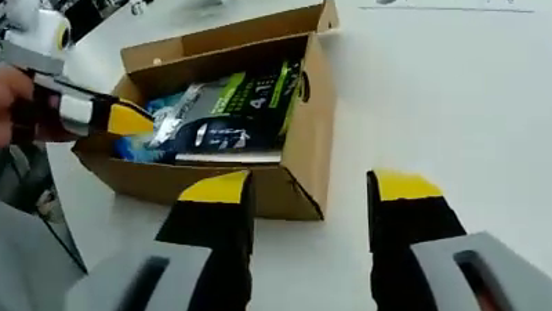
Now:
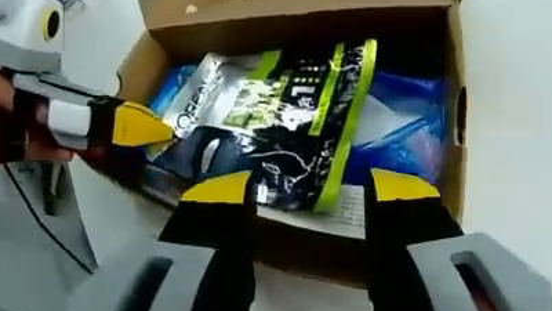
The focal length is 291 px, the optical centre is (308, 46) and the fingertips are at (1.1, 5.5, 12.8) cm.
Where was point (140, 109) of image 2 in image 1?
[130, 106]
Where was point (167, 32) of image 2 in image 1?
[141, 74]
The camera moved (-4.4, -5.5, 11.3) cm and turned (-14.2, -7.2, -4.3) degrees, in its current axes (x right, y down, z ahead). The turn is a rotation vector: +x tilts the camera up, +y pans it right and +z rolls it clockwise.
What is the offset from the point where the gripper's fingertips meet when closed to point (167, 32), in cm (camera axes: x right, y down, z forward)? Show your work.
In image 1: (141, 74)
Lens distortion: too large to triangulate
Estimated depth: about 27.0 cm
Right of the camera: about -14.3 cm
Down from the camera: about -1.4 cm
Offset = (right, down, depth) - fingertips = (-14.3, -1.4, 27.0) - (1.1, 5.5, 12.8) = (-15.4, -6.9, 14.2) cm
Between the fingers? no
